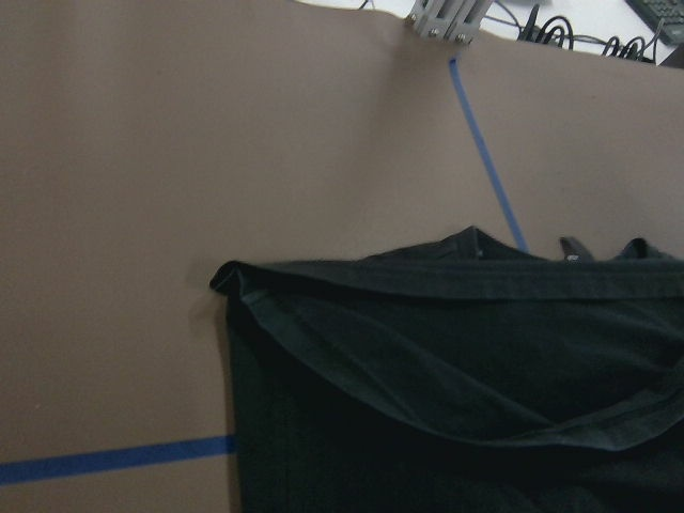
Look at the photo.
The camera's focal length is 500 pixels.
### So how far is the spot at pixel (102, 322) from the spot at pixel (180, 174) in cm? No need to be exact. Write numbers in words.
Eleven centimetres.

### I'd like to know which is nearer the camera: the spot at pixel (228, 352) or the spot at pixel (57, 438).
The spot at pixel (57, 438).

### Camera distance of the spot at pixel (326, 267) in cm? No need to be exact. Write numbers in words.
Thirty-two centimetres.

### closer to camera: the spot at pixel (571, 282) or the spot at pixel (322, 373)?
The spot at pixel (322, 373).

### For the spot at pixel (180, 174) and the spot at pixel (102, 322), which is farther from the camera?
The spot at pixel (180, 174).

